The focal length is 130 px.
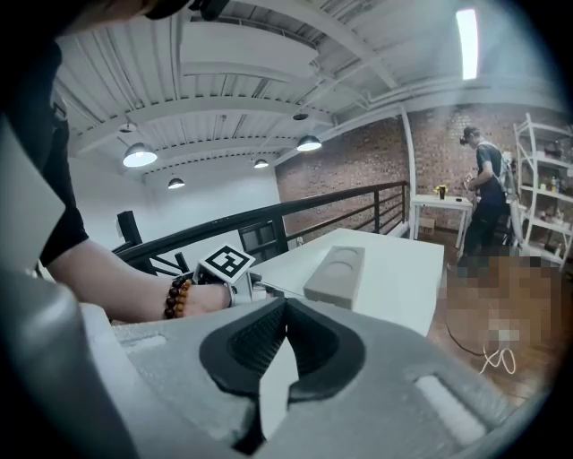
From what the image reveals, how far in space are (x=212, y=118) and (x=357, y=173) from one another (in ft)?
11.539

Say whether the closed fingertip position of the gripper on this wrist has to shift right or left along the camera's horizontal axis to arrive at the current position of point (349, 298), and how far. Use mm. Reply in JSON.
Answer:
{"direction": "right", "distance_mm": 130}

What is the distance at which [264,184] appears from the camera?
548.6 cm

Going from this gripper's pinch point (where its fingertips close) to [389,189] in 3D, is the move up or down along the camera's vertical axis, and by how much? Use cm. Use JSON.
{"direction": "up", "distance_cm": 94.7}

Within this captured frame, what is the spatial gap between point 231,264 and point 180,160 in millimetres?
5322

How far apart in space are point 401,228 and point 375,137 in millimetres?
2006

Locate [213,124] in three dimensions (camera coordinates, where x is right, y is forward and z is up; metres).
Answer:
(-1.659, 2.314, 2.365)

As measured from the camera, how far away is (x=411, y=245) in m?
0.471

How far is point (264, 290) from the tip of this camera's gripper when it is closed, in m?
0.117

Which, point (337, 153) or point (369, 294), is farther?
point (337, 153)

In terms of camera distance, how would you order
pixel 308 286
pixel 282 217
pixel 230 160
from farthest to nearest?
pixel 230 160 → pixel 282 217 → pixel 308 286

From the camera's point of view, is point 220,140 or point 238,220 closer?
point 238,220

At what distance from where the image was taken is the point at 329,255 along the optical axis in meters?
0.423

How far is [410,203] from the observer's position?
6.824 ft

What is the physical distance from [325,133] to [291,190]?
2.705 metres

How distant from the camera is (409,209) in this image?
2.179 metres

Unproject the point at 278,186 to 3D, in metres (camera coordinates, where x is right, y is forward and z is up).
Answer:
(-0.466, 6.307, 2.163)

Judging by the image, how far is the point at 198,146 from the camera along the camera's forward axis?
2.842 metres

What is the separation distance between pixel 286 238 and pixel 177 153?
392.4 cm

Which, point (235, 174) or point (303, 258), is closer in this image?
point (303, 258)

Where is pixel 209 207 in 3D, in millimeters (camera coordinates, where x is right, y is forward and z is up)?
(-2964, 4598, 879)

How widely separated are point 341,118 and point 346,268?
4.103 m

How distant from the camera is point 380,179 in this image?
2.576 meters

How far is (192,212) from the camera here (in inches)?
170.04

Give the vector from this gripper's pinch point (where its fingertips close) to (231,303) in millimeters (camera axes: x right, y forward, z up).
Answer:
(-68, 51, -42)

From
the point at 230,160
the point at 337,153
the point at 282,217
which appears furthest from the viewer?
the point at 230,160

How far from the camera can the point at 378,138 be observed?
2.270 m
